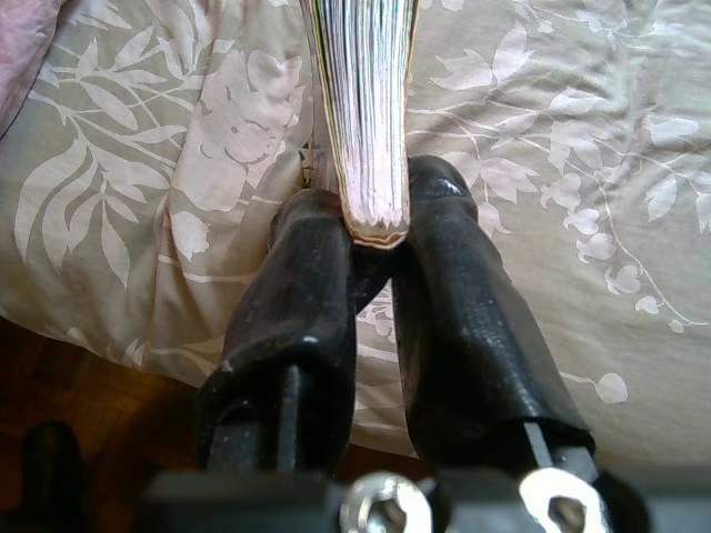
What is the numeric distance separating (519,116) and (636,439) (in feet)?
0.802

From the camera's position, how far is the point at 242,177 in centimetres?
30.3

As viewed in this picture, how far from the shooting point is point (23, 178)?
11.42 inches

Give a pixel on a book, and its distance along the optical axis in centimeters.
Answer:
(361, 110), 7.2 centimeters

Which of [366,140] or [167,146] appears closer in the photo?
[366,140]

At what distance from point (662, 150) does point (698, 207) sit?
1.95 inches

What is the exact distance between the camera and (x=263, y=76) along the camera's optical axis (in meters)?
0.316

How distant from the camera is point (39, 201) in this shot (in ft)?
0.956

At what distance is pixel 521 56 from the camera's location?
0.336 meters

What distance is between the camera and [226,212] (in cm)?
29.8

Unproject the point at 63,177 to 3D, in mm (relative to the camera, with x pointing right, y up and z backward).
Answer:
(-190, 57, -294)

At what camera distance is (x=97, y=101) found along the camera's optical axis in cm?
30.3

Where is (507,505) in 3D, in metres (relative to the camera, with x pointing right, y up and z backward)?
(0.021, -0.033, -0.061)

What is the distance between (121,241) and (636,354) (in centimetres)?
36.3

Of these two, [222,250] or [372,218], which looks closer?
[372,218]

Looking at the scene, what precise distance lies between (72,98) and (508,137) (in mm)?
306

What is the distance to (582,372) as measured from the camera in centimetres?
30.6
